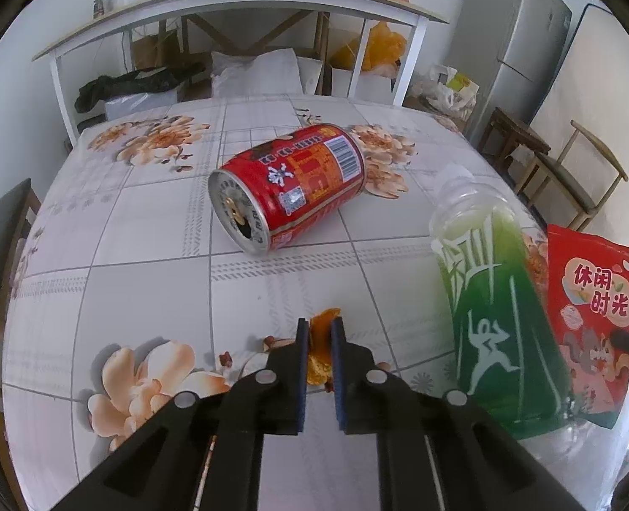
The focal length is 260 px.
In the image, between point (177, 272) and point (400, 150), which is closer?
point (177, 272)

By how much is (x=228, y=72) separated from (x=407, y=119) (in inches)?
31.21

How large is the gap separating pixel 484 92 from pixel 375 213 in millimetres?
1771

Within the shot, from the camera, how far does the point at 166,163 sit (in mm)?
230

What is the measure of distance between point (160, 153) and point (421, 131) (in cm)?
36.7

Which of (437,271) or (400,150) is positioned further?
(400,150)

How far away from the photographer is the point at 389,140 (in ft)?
1.019

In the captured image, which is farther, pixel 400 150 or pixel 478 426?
pixel 400 150

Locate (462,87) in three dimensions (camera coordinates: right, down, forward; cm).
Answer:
(97.7, -112.9, 125.1)

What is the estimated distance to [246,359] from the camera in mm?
128

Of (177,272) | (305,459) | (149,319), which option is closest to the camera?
(305,459)

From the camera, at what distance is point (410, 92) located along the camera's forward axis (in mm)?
1229

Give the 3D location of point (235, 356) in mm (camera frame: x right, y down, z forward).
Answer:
(-43, 54, 128)

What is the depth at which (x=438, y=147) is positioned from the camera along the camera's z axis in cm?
32.6

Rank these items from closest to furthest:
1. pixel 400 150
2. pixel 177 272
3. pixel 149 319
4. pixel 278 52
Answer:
1. pixel 149 319
2. pixel 177 272
3. pixel 400 150
4. pixel 278 52

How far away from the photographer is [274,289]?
0.158 meters

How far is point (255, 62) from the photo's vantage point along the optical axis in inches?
35.12

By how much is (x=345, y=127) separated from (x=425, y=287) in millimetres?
244

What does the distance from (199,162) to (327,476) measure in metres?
0.274

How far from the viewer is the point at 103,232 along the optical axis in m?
0.164

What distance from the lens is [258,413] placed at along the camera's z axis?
60 millimetres

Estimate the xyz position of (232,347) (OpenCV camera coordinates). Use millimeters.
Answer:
(-45, 50, 131)

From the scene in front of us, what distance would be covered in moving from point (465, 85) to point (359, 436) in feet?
6.314
